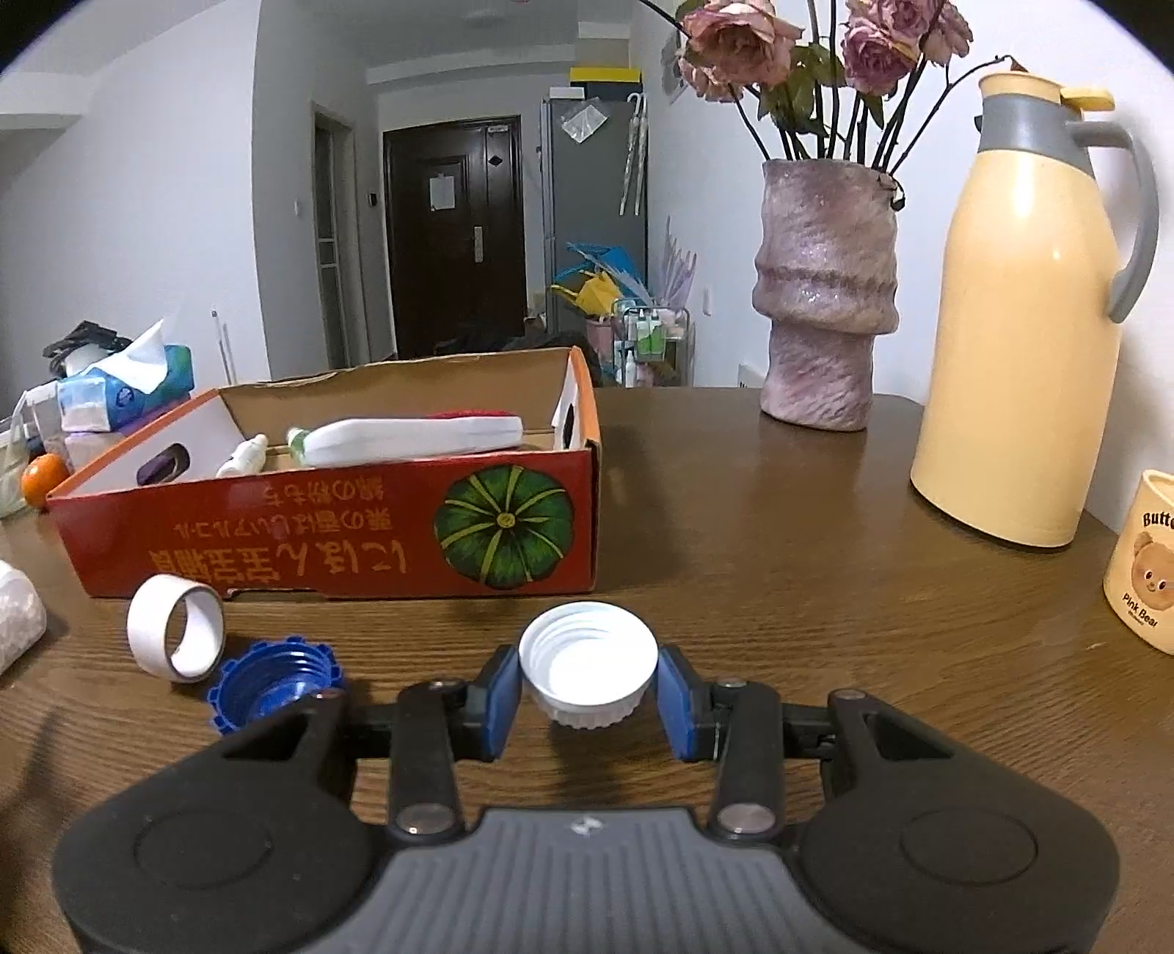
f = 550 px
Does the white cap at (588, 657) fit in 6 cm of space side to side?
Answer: yes
